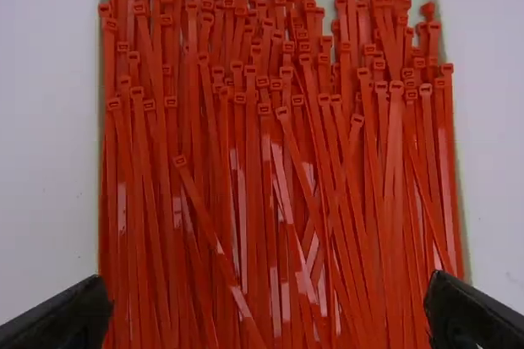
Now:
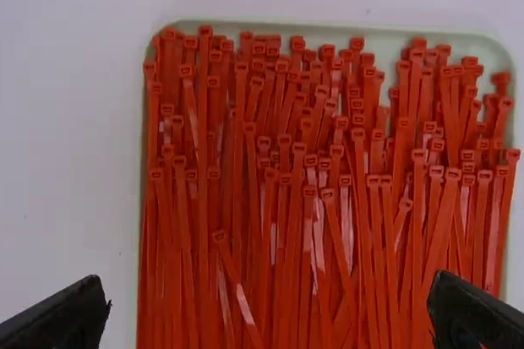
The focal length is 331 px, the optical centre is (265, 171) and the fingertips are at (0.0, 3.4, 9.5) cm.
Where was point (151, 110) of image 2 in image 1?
[107, 46]
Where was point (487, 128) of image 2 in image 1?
[422, 51]
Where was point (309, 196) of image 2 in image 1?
[264, 113]
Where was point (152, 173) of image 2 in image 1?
[110, 103]
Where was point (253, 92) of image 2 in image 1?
[205, 27]
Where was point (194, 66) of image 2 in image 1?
[148, 7]
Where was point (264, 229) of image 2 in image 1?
[223, 150]
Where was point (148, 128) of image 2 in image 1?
[104, 64]
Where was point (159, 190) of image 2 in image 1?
[117, 120]
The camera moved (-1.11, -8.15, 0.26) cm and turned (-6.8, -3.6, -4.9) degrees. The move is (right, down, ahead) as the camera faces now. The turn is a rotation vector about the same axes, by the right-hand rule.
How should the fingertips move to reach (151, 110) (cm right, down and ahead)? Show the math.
Match in image 1: (107, 46)
Lens distortion: small
Corrected for the turn = (107, 46) rotated by (6.8, 3.6, 4.9) degrees = (137, -10)
Disparity in y = -10 - 110 = -120 px
Pixels from centre = -10 - 171 = -181 px
Depth = (focal length * move down - pixels from centre * move ahead) / disparity = (331 * (-8.15) - (-181) * 0.26) / (-120) = (-2697.65 - (-47.06)) / (-120) = -2650.59 / (-120) = 22.1 cm
Right of the camera = (x - centre x) * depth / focal length = (151 - 265) * 22.1 / 331 = -7.6 cm
Down from the camera = (y - centre y) * depth / focal length = (110 - 171) * 22.1 / 331 = -4.1 cm
From the fingertips = (right, down, depth) - fingertips = (-7.6, -4.1, 22.1) - (0.0, 3.4, 9.5) = (-7.6, -7.5, 12.6) cm
Between the fingers? no
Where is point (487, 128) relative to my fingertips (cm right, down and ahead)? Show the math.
Match in image 1: (422, 51)
Lens distortion: small
Corrected for the turn = (422, 51) rotated by (6.8, 3.6, 4.9) degrees = (470, 16)
Disparity in y = 16 - 128 = -112 px
Pixels from centre = 16 - 171 = -155 px
Depth = (focal length * move down - pixels from centre * move ahead) / disparity = (331 * (-8.15) - (-155) * 0.26) / (-112) = (-2697.65 - (-40.3)) / (-112) = -2657.35 / (-112) = 23.7 cm
Right of the camera ~ 16.0 cm
Down from the camera ~ -3.2 cm
From the fingertips = (right, down, depth) - fingertips = (16.0, -3.2, 23.7) - (0.0, 3.4, 9.5) = (16.0, -6.6, 14.2) cm
Between the fingers? no
